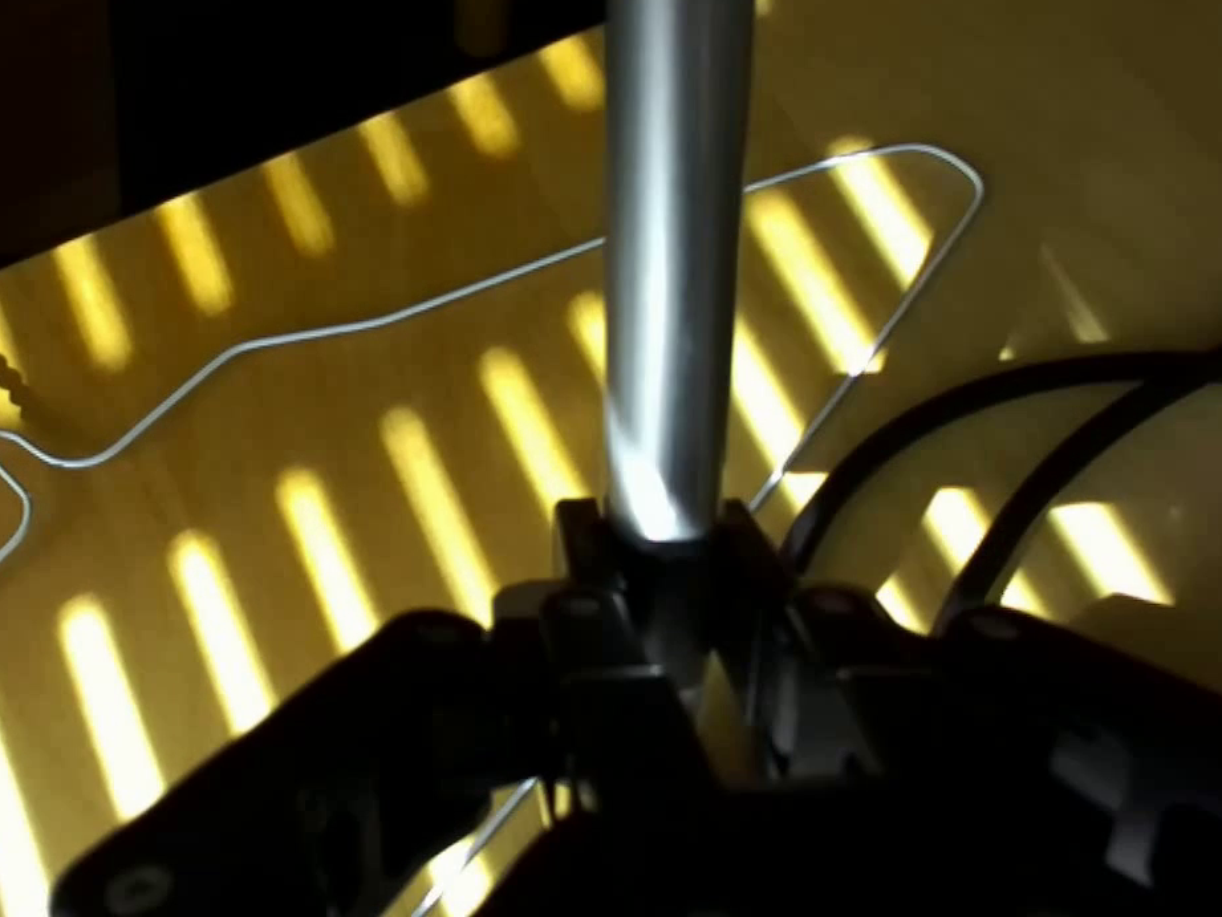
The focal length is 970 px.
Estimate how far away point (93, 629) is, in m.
0.22
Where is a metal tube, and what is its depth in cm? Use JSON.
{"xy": [679, 254], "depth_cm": 12.9}
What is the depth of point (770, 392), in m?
0.24
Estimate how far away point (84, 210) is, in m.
1.06
